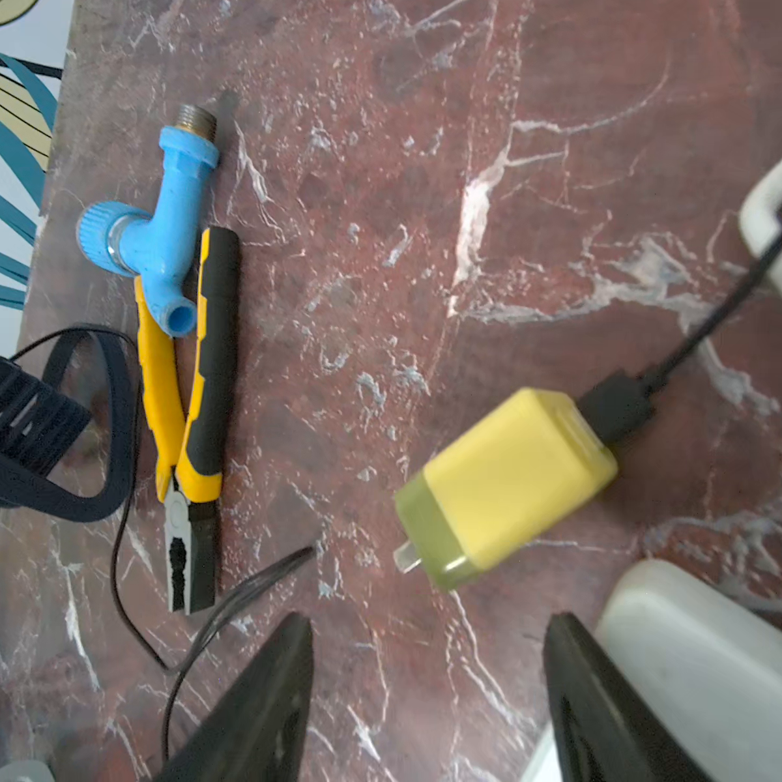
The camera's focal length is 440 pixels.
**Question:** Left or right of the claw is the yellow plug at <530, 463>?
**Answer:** right

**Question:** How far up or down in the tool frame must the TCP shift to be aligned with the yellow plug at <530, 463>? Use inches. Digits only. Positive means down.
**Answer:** -1.3

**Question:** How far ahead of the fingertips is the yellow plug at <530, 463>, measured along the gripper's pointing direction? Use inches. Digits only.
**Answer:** 0.6

